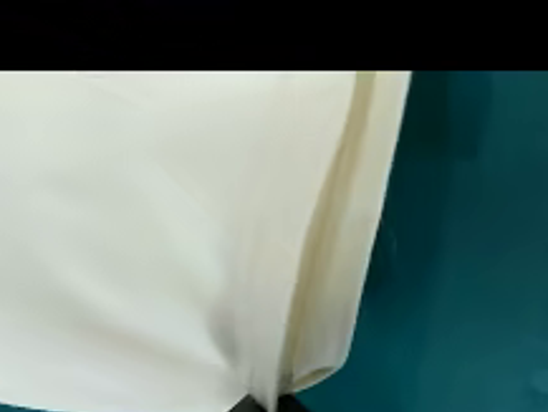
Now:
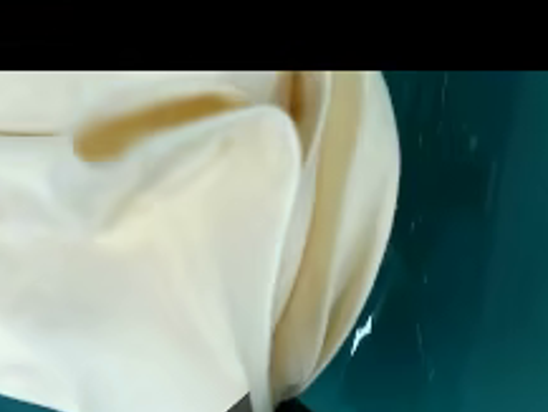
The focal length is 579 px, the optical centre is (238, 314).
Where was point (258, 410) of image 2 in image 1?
on the gripper
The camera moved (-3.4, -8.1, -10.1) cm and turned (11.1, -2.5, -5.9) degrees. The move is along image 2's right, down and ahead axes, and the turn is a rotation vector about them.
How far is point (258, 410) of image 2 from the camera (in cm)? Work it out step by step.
In image 1: it moves with the camera, so can't triangulate
Depth: about 14.8 cm
